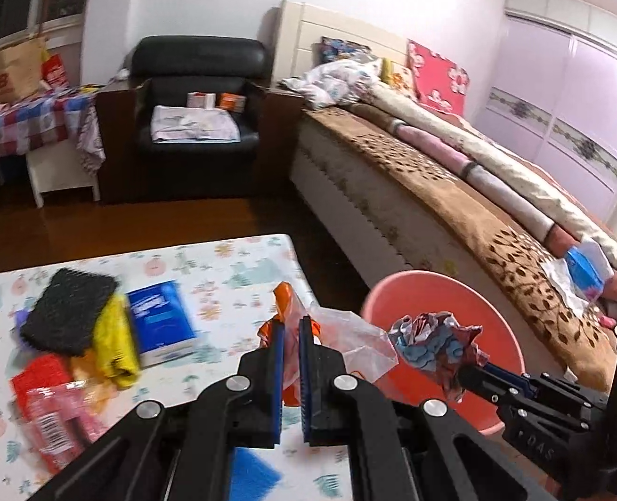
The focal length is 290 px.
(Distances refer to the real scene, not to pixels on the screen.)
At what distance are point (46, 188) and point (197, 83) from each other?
0.970m

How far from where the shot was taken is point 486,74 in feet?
7.184

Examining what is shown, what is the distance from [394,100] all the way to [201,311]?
4.120 feet

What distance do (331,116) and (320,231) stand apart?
523mm

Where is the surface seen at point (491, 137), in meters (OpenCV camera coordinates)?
(1.939, -1.178, 2.428)

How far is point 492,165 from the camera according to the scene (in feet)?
2.557

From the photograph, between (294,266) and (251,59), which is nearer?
(294,266)

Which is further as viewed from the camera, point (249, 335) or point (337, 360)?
point (249, 335)

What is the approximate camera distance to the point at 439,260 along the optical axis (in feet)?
2.204

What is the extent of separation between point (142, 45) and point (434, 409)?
1.842 meters

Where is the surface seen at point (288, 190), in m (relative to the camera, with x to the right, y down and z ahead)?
(-0.103, -0.304, 1.459)

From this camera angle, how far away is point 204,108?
1274mm

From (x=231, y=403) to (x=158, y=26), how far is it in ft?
6.379

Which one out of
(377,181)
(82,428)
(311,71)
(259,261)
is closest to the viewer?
(82,428)

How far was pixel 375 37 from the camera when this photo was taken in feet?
5.210

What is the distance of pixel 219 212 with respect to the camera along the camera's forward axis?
1.254m

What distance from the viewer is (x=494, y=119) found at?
2.356 m

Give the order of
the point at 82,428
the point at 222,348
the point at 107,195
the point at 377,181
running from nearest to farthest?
the point at 82,428 → the point at 222,348 → the point at 377,181 → the point at 107,195

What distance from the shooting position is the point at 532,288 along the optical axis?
0.455 m

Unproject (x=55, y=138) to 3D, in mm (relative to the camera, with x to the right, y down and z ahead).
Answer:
(-1075, -491, 813)

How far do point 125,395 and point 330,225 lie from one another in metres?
1.004

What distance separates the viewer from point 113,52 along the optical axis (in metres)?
1.080
